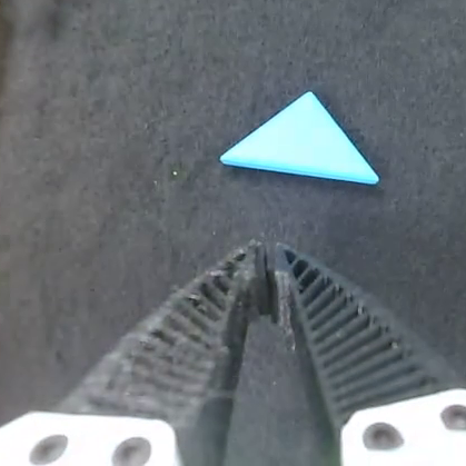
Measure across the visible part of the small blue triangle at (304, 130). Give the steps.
Real size ≈ 2.5 cm
Edges: (298, 174), (310, 93)
Apparent size = √((310 - 298)² + (174 - 93)²) = 82 px
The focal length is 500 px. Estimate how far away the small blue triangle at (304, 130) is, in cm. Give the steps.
Distance from the camera = focal length × real size / apparent size = 500 × 2.5 / 82 = 15.2 cm
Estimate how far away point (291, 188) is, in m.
0.158
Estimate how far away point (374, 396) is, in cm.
8.3
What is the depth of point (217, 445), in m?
0.089
